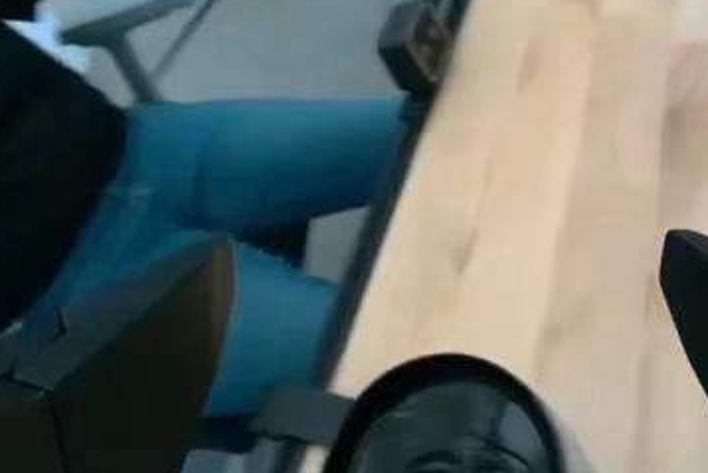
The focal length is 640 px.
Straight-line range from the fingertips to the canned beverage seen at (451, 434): 5 centimetres.
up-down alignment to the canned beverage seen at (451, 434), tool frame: 5 centimetres down.
